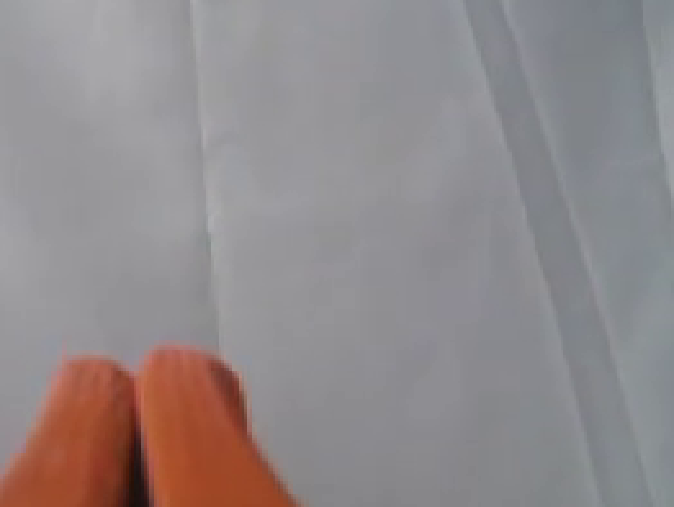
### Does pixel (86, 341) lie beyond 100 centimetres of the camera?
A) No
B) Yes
A

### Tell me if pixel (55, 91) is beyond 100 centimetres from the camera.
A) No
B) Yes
A

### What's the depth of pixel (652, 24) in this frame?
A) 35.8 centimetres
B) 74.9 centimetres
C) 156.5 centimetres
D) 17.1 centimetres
B

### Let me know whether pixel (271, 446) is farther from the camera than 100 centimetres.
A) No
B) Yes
A

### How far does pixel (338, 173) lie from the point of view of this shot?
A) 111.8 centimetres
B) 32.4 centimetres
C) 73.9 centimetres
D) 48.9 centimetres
C

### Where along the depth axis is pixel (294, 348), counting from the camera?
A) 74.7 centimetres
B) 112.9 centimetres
A

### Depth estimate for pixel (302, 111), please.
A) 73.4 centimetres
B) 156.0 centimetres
A

